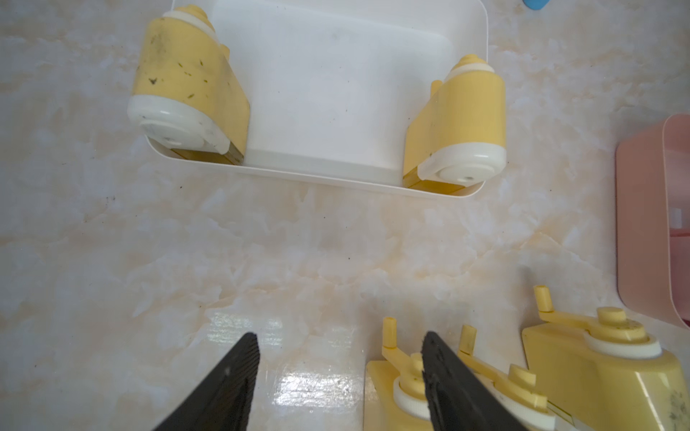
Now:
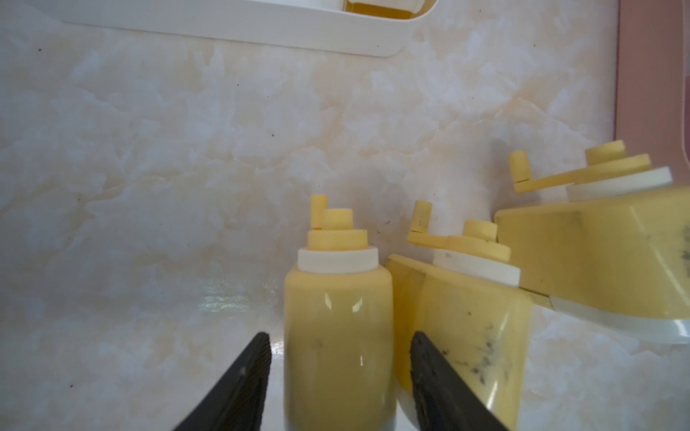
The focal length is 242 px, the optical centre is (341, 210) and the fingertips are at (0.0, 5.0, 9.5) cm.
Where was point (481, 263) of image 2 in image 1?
[528, 413]
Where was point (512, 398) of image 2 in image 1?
out of view
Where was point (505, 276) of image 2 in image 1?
[545, 423]
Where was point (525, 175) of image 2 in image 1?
[548, 307]
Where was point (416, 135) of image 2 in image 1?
[459, 261]
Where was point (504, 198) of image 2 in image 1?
[529, 316]
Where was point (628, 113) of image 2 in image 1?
[626, 250]
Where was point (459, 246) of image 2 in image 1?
[510, 392]
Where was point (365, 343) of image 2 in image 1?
out of view
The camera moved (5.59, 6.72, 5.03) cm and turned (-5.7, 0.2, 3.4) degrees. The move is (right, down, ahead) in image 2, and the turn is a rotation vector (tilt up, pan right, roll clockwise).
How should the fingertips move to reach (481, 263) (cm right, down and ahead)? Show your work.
In image 1: (528, 413)
Lens distortion: small, but non-square pixels can throw off triangulation
Depth ~ 9.8 cm
Right of the camera = (x - centre x) * depth / focal length = (481 - 341) * 9.8 / 242 = 5.7 cm
Down from the camera = (y - centre y) * depth / focal length = (263 - 210) * 9.8 / 242 = 2.1 cm
Offset = (right, down, depth) - fingertips = (5.7, 2.1, 9.8) - (0.0, 5.0, 9.5) = (5.7, -2.9, 0.3) cm
If I closed now, would that point be between the fingertips? no
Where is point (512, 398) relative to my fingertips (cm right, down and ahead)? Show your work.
In image 1: out of view, so can't triangulate
Depth ~ 8.9 cm
Right of the camera ~ 6.3 cm
Down from the camera ~ 6.5 cm
Offset = (right, down, depth) - fingertips = (6.3, 6.5, 8.9) - (0.0, 5.0, 9.5) = (6.3, 1.5, -0.6) cm
If I closed now, would that point be between the fingertips? no
